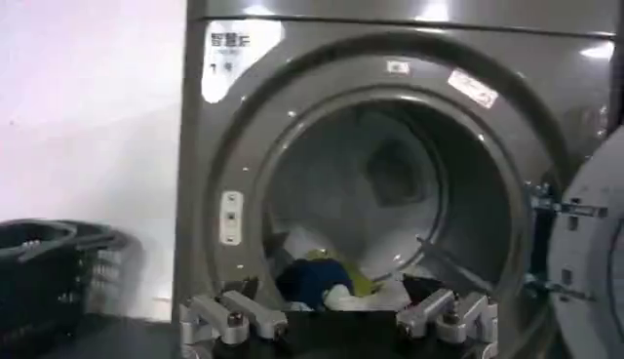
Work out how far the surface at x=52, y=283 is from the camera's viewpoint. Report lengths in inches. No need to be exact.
4 in or so.
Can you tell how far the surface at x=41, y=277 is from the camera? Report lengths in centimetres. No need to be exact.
10 cm from the camera.
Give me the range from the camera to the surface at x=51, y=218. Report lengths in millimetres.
Around 130 mm.
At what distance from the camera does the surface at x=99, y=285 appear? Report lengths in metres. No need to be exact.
Around 0.13 m.
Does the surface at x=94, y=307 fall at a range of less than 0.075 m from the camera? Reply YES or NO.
NO
